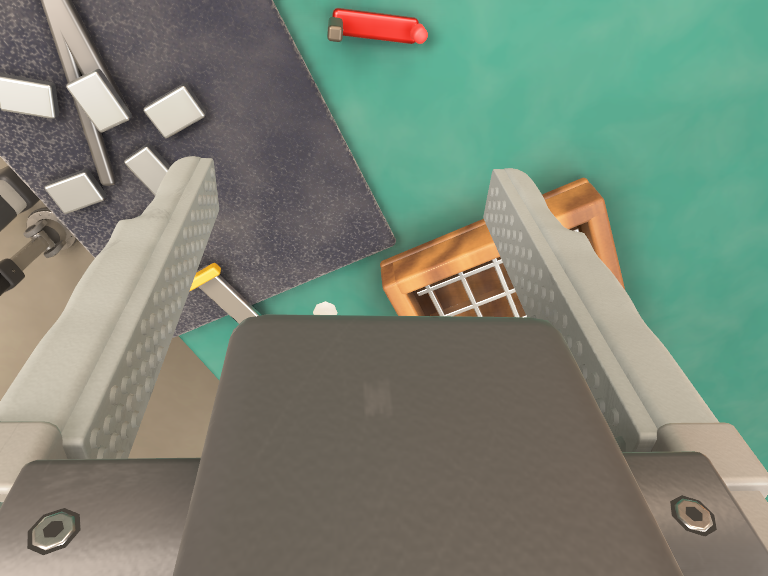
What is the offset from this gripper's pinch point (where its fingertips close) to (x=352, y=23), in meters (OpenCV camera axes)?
(-0.009, -0.121, 0.149)

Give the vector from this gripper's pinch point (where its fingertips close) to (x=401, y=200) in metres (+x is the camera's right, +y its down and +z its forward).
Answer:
(0.021, -0.032, 0.225)

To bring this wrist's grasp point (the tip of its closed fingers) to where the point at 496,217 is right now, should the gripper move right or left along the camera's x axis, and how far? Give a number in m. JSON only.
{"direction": "right", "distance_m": 0.041}

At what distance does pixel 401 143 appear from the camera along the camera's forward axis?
366 millimetres

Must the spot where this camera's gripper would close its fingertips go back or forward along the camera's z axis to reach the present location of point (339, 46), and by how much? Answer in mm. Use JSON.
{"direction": "forward", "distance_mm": 163}

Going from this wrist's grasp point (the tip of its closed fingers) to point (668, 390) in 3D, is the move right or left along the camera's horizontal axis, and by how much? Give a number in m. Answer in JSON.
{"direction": "right", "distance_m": 0.056}

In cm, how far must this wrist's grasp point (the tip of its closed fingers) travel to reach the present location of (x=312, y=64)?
20.1

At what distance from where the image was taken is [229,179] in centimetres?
36.5

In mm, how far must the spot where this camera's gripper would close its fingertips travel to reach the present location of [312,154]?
204

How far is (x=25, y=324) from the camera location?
1.319m

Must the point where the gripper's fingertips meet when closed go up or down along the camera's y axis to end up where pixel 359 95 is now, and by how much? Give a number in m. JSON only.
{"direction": "up", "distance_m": 0.091}

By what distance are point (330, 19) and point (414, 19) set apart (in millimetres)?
50

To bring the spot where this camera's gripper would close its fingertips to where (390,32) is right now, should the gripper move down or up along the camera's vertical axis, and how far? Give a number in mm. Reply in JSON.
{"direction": "up", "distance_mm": 118}

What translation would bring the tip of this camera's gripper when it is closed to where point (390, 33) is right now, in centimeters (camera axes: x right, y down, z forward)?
(1.2, -11.7, 15.3)

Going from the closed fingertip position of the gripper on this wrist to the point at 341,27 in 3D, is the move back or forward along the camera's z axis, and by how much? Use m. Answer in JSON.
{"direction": "forward", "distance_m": 0.122}

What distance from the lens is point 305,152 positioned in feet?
1.173

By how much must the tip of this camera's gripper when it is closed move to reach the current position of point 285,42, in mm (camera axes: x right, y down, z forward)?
(-48, -112, 152)

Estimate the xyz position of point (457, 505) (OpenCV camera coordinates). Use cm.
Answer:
(0.5, 1.4, 3.6)
